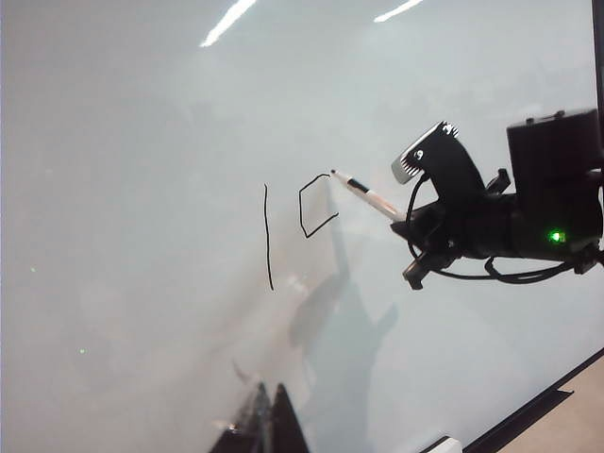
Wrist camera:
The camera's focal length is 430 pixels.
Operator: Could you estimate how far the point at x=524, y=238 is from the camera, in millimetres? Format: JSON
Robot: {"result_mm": 348}
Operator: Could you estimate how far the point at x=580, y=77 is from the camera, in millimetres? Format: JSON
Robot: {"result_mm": 760}
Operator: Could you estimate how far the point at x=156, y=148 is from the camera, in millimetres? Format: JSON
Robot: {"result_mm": 441}
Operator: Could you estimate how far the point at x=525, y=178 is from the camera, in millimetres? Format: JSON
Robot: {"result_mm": 335}
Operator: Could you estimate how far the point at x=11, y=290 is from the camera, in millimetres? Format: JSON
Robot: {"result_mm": 397}
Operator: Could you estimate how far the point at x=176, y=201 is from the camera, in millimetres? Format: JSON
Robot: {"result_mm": 458}
